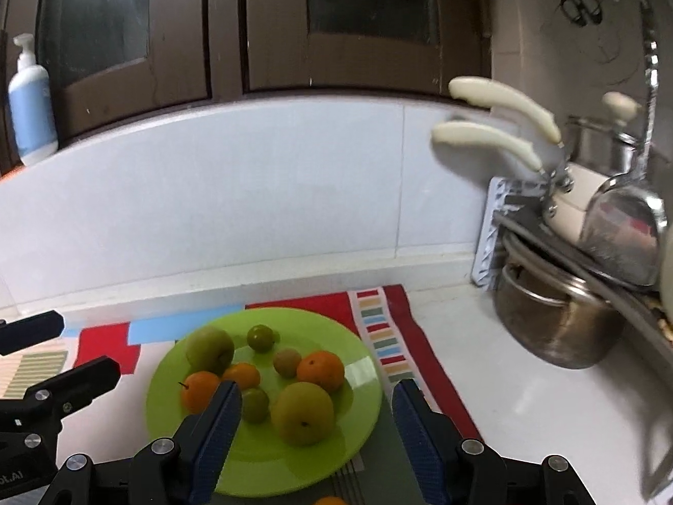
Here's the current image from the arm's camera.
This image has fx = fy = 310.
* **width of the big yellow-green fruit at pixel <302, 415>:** 4.8 cm
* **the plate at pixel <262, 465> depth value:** 21.4 cm
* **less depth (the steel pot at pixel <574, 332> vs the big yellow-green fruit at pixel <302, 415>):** the big yellow-green fruit
